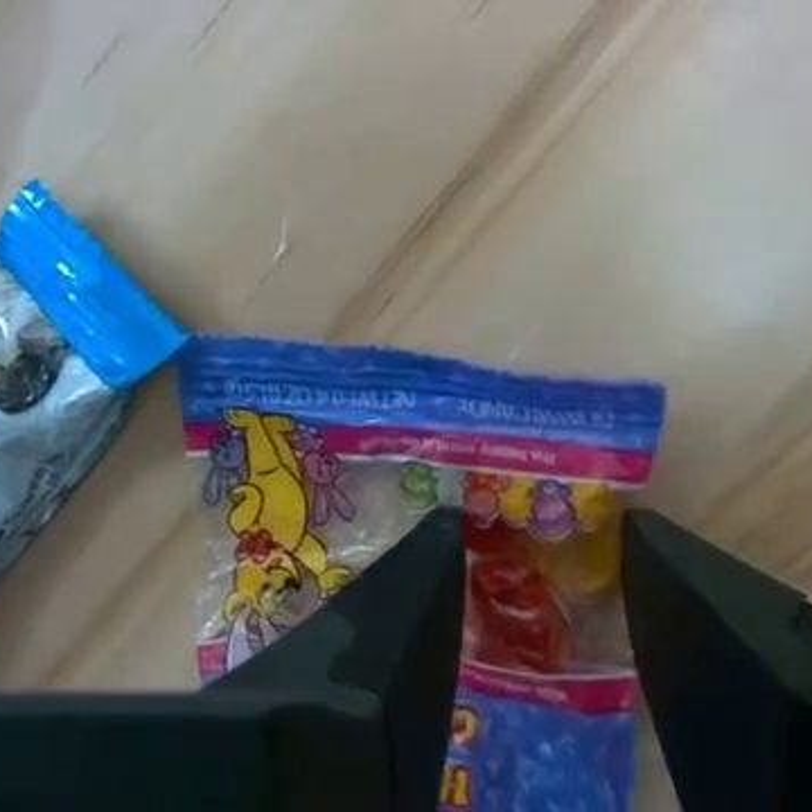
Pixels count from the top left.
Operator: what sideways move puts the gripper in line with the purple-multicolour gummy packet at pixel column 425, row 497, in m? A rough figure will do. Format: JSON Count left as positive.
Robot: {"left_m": 0.02}
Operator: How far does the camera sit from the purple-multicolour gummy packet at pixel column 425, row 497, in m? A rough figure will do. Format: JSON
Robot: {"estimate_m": 0.11}
